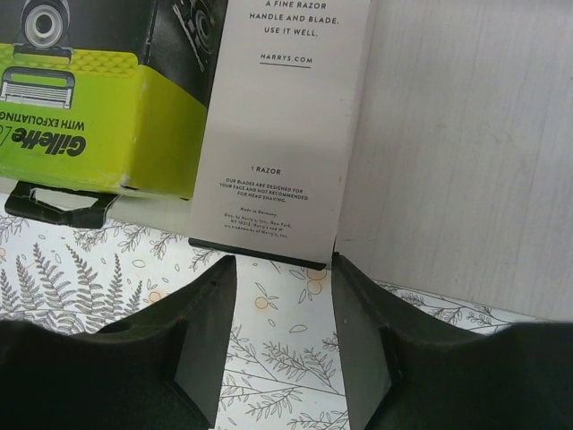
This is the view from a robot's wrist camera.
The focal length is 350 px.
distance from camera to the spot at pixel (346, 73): 5.0 in.
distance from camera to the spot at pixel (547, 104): 5.6 in.
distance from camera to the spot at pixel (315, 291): 8.9 in.
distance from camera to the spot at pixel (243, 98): 5.2 in.
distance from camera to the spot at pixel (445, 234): 5.9 in.
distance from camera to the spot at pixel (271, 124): 5.1 in.
